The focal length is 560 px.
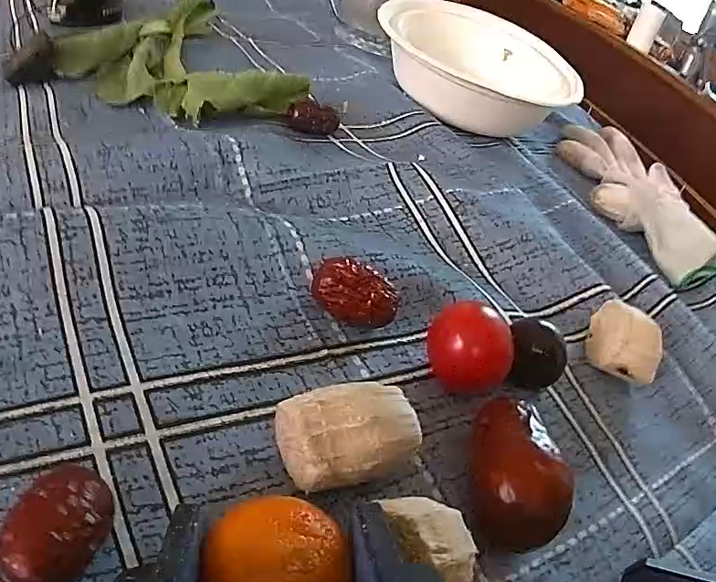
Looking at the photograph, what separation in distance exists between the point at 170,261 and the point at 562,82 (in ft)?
1.056

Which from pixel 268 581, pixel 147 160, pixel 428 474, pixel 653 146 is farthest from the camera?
pixel 653 146

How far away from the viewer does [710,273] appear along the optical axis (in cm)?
33.0

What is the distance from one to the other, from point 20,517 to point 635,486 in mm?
194

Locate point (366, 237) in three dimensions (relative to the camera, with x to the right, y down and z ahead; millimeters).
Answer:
(4, -22, 225)

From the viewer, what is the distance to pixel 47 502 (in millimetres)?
99

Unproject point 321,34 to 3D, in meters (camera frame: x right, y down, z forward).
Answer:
(-0.024, -0.222, 0.450)

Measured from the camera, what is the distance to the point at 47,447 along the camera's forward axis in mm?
122

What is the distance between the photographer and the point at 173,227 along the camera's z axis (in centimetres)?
18.3

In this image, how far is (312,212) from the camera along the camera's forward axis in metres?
0.235

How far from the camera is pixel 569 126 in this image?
42.0 cm

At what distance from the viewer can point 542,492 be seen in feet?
0.433

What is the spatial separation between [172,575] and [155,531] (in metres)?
0.037

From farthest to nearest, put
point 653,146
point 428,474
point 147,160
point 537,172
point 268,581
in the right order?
point 653,146, point 537,172, point 147,160, point 428,474, point 268,581

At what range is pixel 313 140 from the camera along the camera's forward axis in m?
0.284

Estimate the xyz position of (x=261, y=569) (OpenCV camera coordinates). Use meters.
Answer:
(-0.017, 0.052, 0.095)

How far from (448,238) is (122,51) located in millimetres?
223

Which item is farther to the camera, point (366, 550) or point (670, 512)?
point (670, 512)

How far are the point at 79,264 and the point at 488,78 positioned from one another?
0.355 meters

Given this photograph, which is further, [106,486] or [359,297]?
[359,297]

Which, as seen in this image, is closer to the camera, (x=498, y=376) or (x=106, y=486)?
(x=106, y=486)

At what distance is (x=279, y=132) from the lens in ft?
0.901

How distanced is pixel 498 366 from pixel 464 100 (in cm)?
22.1
